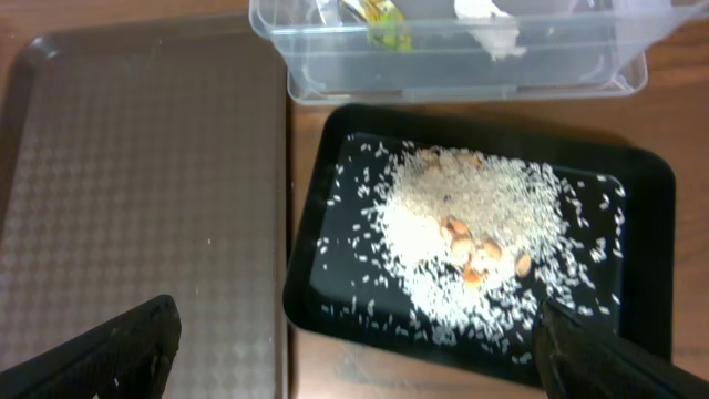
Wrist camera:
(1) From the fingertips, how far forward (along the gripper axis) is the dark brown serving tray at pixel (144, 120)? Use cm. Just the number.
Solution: 28.8
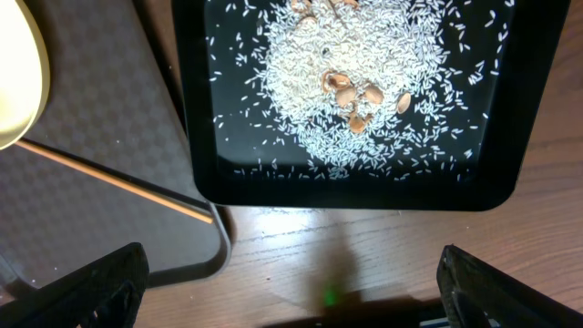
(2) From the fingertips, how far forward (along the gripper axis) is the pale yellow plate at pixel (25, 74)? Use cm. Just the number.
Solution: 20.7
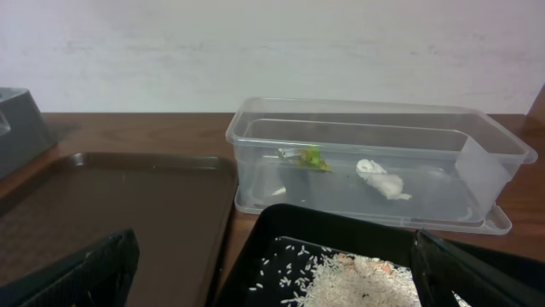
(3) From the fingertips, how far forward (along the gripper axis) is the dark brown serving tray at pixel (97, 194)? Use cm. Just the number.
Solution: 24.2
